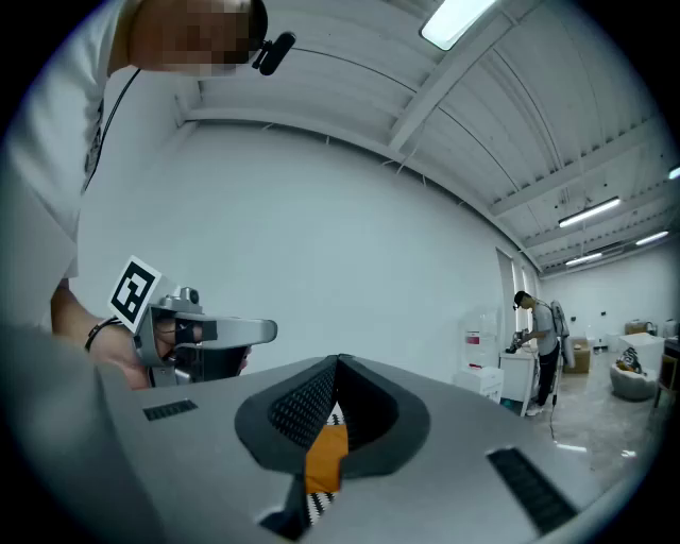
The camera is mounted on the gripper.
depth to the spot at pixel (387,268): 1.085 meters
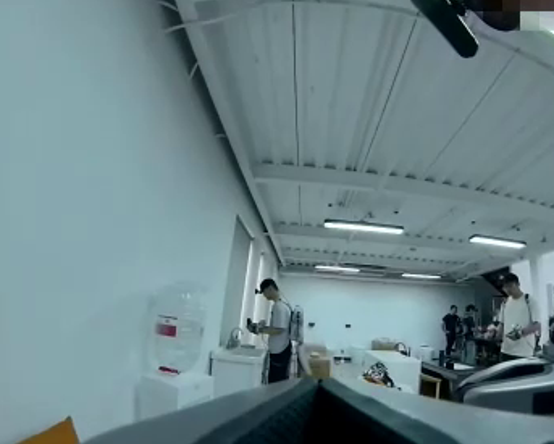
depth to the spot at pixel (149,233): 1.433 meters
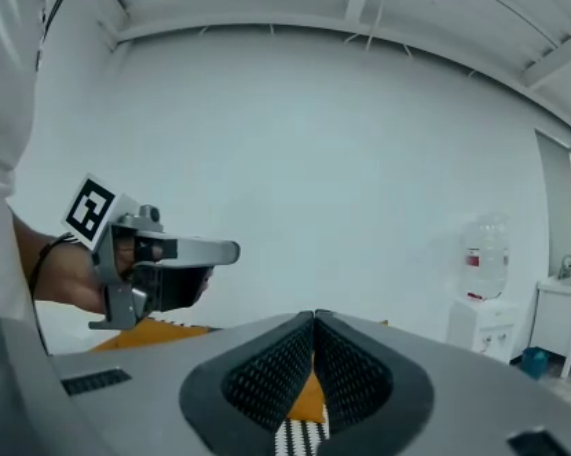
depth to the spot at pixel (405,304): 1.198 meters
